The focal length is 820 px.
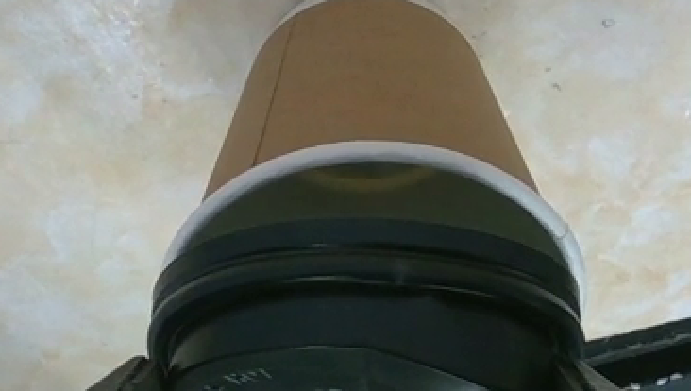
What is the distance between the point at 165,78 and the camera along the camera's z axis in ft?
0.781

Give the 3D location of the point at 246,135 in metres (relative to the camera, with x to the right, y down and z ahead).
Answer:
(-0.020, -0.012, 0.164)

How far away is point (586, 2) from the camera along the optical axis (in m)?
0.223

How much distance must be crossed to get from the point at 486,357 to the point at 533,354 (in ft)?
0.034

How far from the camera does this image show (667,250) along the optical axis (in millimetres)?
282

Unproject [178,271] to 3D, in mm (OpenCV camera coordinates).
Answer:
(-29, 13, 144)

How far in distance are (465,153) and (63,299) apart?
0.202 m

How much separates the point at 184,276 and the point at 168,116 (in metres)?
0.114

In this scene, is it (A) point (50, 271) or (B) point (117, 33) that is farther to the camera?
(A) point (50, 271)

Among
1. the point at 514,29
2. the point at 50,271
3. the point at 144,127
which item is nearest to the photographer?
the point at 514,29

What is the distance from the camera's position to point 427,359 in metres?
0.127

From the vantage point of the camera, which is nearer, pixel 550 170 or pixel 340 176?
pixel 340 176

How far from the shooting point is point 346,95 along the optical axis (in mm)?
161

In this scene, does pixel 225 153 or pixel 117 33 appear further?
pixel 117 33

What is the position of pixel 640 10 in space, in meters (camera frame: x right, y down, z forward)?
(0.080, -0.050, 0.224)

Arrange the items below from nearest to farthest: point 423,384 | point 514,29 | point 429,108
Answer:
point 423,384 → point 429,108 → point 514,29

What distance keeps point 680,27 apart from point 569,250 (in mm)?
107

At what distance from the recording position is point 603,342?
0.315 metres

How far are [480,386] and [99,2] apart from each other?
5.98 inches

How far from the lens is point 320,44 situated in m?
0.187

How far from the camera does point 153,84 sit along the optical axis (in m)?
0.239

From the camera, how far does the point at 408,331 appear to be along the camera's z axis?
0.128 m

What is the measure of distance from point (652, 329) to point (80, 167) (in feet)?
0.713
